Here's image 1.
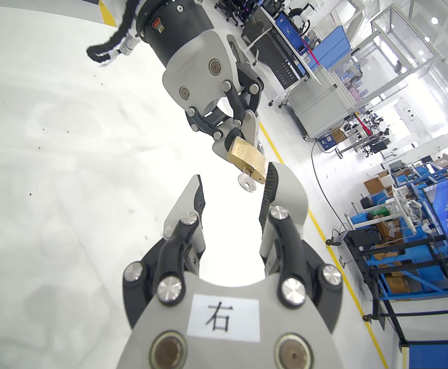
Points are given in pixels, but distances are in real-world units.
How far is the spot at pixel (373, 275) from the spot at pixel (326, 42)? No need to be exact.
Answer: About 25 ft
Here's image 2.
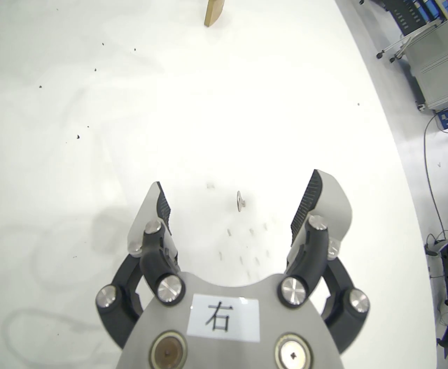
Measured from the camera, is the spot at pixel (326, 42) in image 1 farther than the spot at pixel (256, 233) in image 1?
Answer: Yes
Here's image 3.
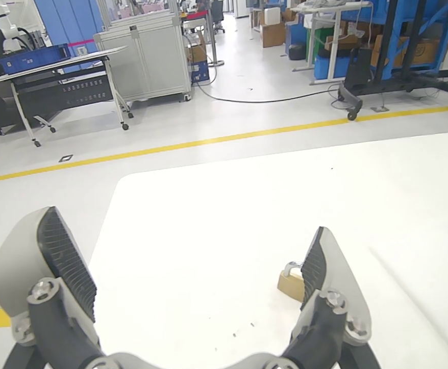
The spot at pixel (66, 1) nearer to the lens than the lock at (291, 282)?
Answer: No
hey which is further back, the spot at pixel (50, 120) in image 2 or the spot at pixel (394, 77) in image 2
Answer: The spot at pixel (394, 77) in image 2
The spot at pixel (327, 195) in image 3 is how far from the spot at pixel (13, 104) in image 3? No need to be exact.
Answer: About 13 ft
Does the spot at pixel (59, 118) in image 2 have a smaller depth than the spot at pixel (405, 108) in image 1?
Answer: Yes
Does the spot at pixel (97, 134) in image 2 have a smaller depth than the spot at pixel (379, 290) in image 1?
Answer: Yes
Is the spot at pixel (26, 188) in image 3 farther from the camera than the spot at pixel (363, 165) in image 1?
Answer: No
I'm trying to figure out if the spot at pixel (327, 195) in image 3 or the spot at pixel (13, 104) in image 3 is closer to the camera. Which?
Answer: The spot at pixel (327, 195) in image 3
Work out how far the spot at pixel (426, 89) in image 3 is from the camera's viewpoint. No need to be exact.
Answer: About 9 ft
